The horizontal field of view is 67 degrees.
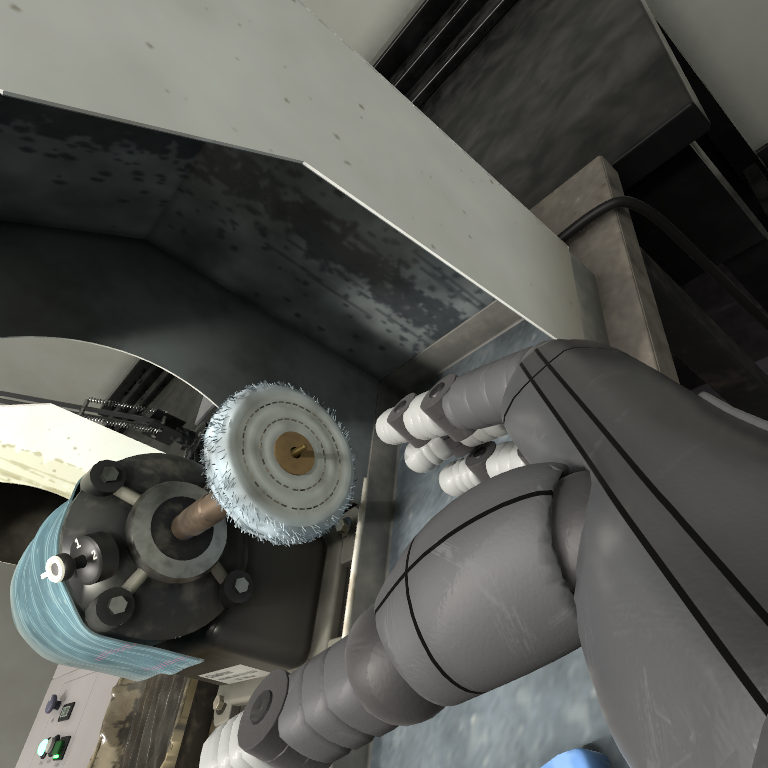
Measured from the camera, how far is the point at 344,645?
96mm

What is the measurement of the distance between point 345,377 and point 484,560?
0.39m

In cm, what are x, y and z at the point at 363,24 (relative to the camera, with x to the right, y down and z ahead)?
(-3.7, -64.8, 103.7)

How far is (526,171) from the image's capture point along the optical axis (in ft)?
1.86

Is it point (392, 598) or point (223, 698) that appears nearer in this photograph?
point (392, 598)

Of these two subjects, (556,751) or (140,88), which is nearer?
(140,88)

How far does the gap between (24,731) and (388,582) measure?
2.78 metres

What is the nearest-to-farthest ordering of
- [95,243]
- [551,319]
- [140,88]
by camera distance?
[140,88] < [551,319] < [95,243]

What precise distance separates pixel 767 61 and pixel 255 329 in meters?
1.11

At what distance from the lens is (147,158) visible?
0.33 meters

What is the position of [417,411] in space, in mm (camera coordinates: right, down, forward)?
(9, 8, 159)

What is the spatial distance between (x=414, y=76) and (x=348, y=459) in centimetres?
88.3

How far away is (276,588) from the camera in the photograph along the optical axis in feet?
1.35

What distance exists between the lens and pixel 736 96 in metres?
1.07

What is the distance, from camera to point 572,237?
0.42m

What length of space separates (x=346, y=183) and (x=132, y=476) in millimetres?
244

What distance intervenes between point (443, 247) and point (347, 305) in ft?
0.57

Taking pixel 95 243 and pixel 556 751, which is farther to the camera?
pixel 95 243

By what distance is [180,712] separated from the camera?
48.5 cm

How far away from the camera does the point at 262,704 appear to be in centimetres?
10.4

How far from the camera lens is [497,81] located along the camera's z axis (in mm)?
741

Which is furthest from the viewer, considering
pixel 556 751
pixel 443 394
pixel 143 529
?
pixel 143 529

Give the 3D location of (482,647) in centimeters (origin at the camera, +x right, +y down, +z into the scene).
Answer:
(1.3, 3.5, 7.6)
